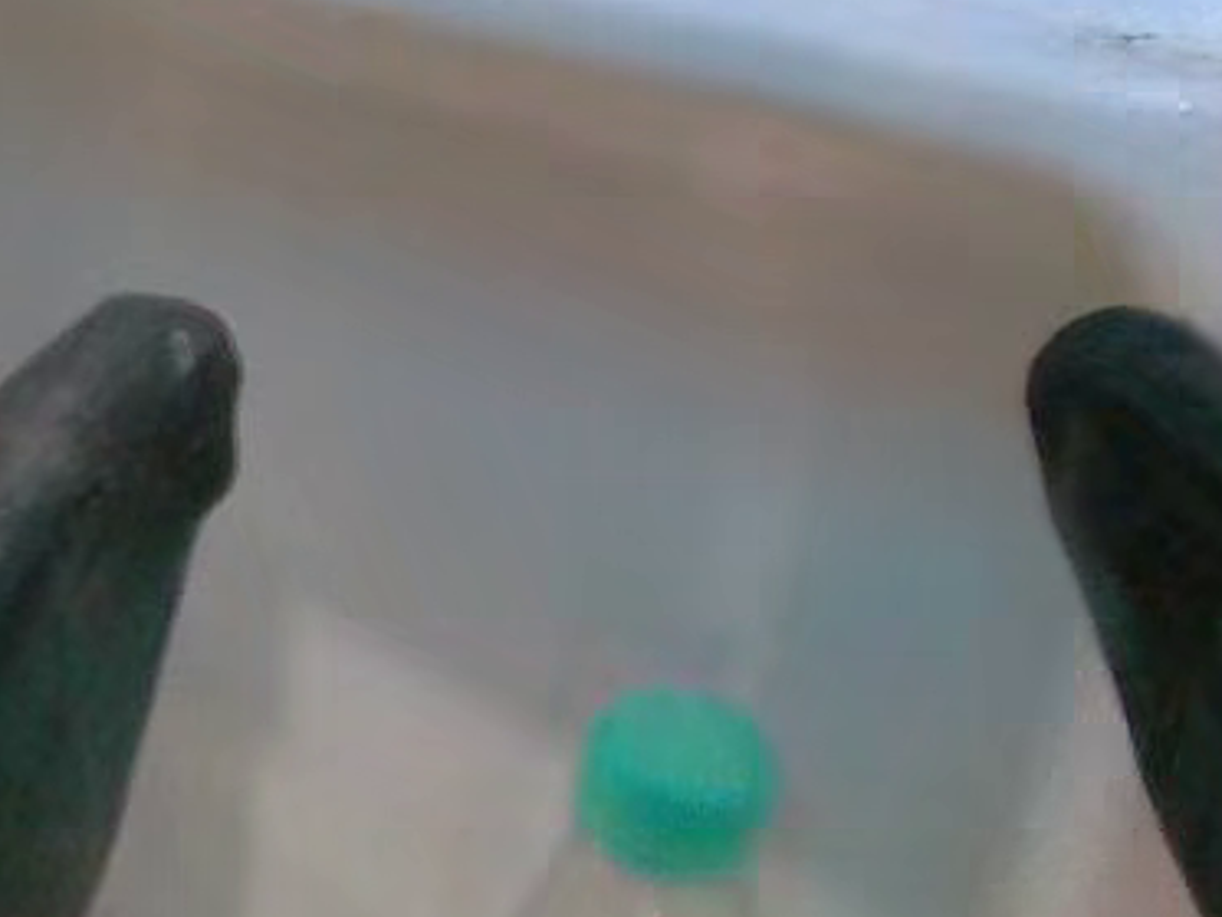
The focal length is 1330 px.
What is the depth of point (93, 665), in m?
0.073
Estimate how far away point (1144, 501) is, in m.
0.085
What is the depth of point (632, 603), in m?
0.231
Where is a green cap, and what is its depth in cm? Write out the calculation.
Location: (675, 783)
Opposite edges: (579, 785), (776, 785)
Apparent size = 776 - 579 = 197 px
Physical size: about 3.2 cm
Depth = focal length * physical size / apparent size = 1330 * 3.2 / 197 = 21.6 cm
